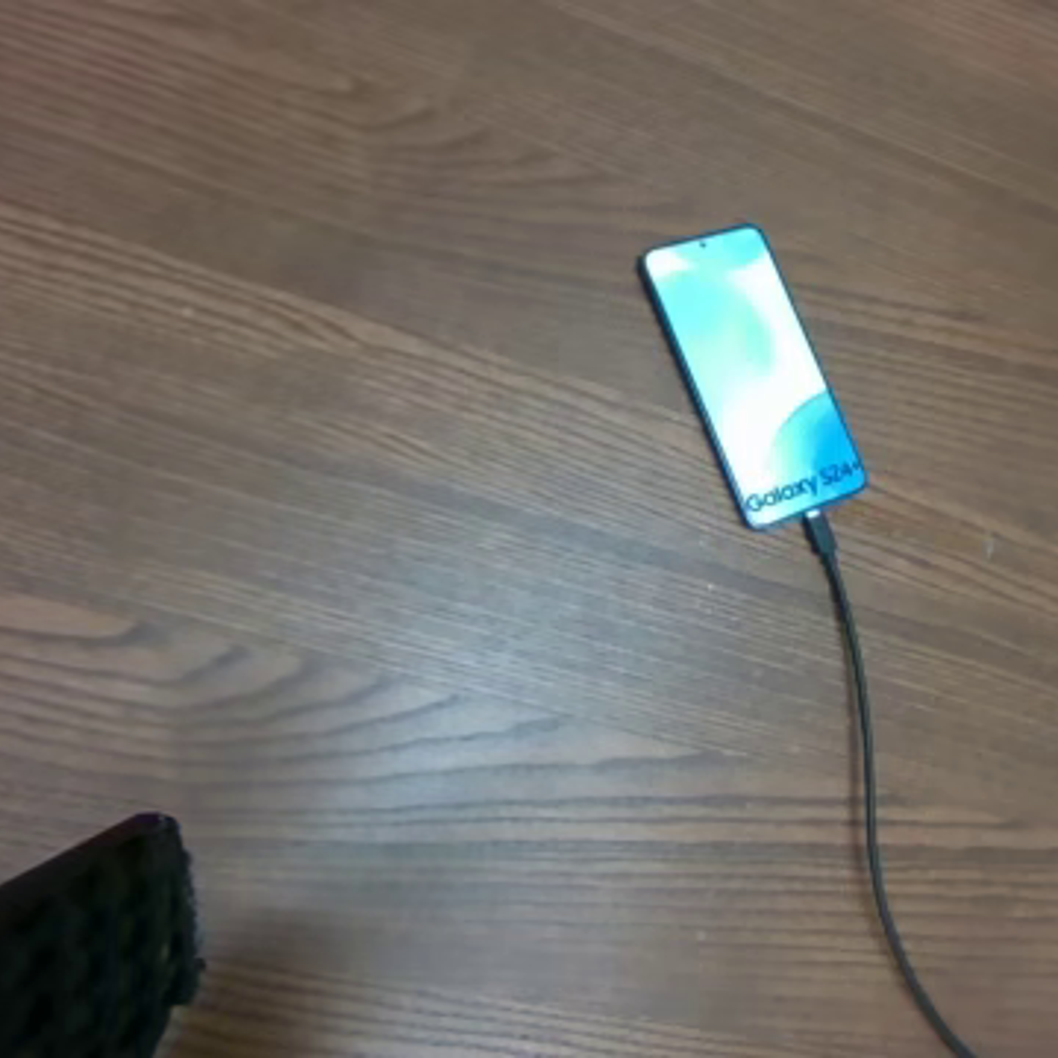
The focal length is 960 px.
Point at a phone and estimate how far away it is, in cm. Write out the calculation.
Pixel: (715, 277)
Endpoints: (697, 237), (810, 508)
Apparent span = sqrt((810 - 697)^2 + (508 - 237)^2) = 294 px
Real span ≈ 15.5 cm
Depth = focal length * real span / apparent span = 960 * 15.5 / 294 = 50.6 cm
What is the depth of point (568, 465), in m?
0.466
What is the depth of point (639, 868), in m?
0.435
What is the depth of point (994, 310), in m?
0.568
